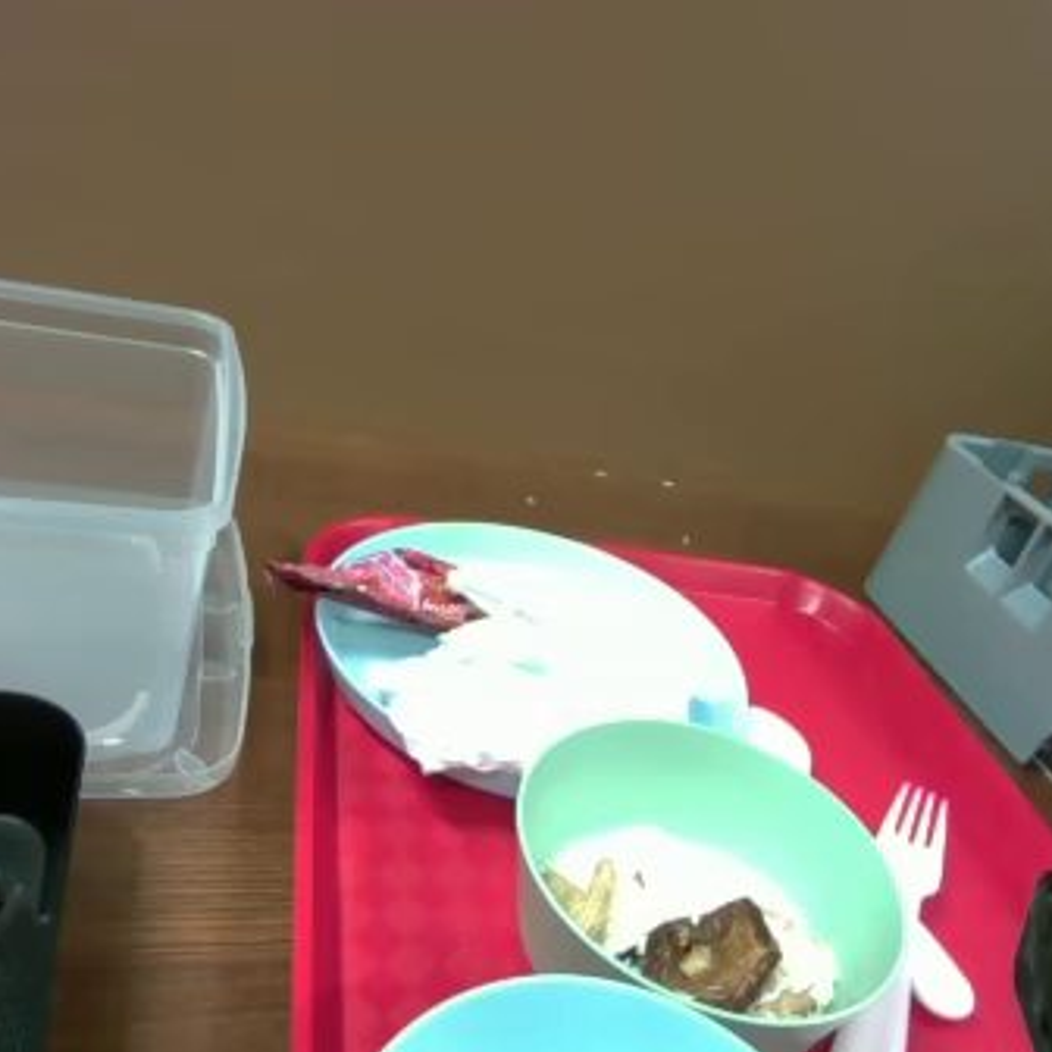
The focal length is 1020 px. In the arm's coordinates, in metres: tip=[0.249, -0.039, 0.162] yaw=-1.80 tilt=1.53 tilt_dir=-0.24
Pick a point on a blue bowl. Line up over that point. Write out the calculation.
Blue bowl: at (549, 1047)
Spot straight below the gripper: below the image
Error right in the image ≈ 0.040 m
Error up in the image ≈ 0.093 m
Image right, in the arm's axes = (cos(yaw), sin(yaw)) = (cos(-1.80), sin(-1.80)) = (-0.227, -0.974)
Image up, in the arm's axes = (-sin(yaw), cos(yaw)) = (0.974, -0.227)
Move = error right × image right + error up × image up = 0.040 × (-0.227, -0.974) + 0.093 × (0.974, -0.227) = (0.082, -0.060) m
New position = tip + move = (0.249, -0.039) + (0.082, -0.060) = (0.331, -0.099) m
Distance to move = √(0.082² + (-0.060)²) = 0.102 m
Lined up already (within 0.02 m)? 0.102 ≥ 0.02, so no
